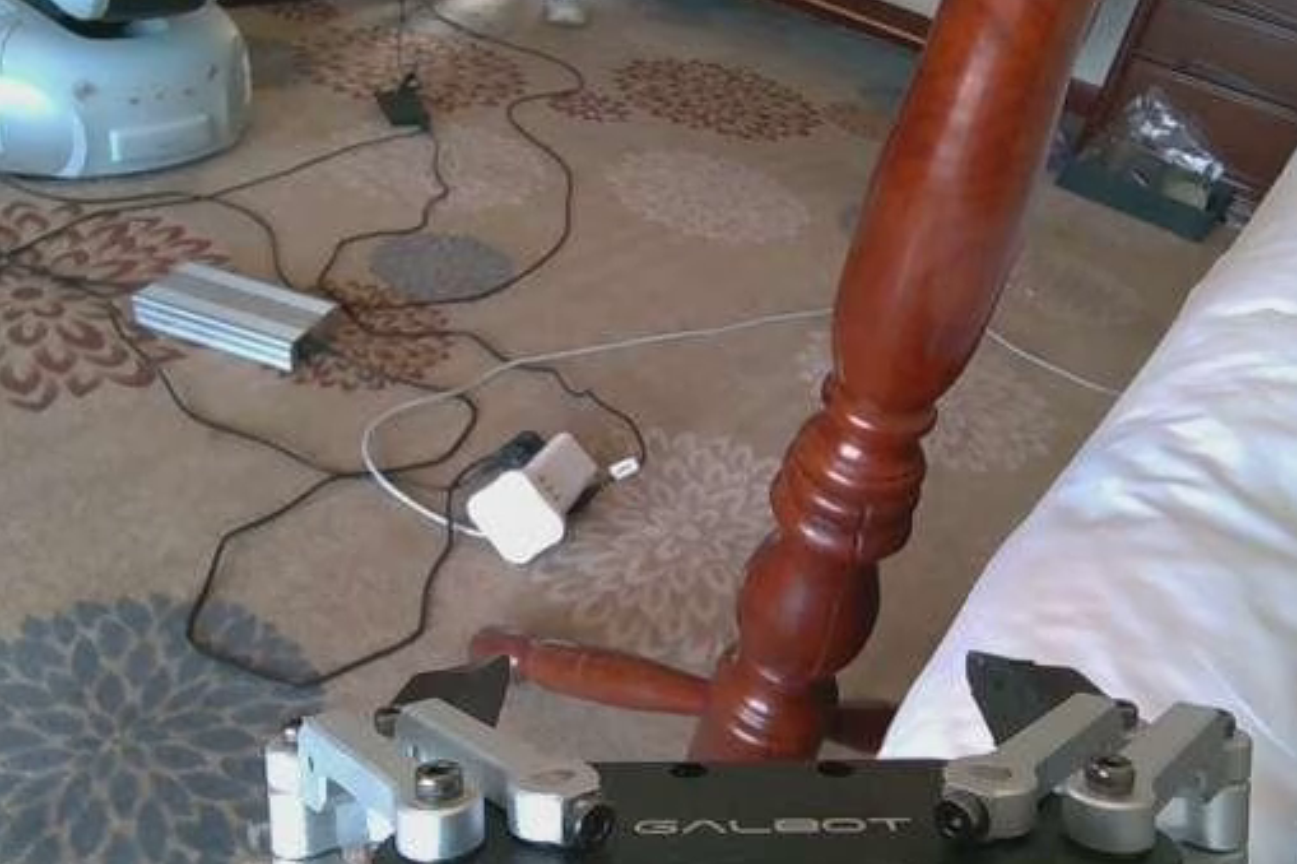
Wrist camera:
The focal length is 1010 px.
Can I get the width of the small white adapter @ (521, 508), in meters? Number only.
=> 0.097
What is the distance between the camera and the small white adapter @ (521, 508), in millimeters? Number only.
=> 1195
